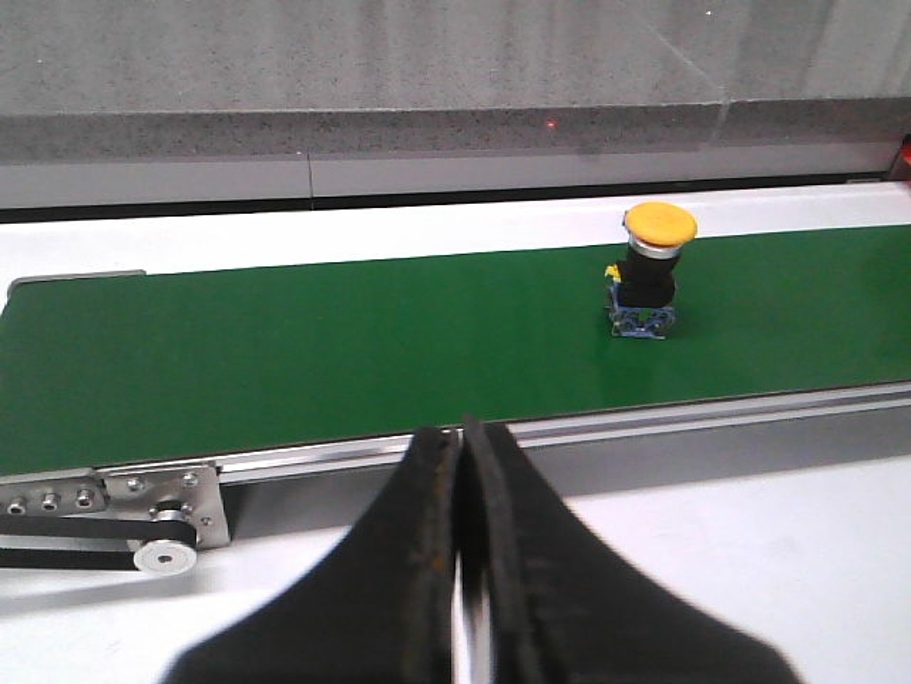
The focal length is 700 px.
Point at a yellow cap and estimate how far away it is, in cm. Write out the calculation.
Location: (659, 224)
Edge pixels: (625, 224), (696, 224)
Size in pixels = 696 - 625 = 71 px
True size ≈ 3.9 cm
Depth = focal length × true size / size in pixels = 700 × 3.9 / 71 = 38.5 cm
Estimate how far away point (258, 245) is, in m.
0.586
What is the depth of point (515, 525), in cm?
8.2
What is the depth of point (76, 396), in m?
0.358
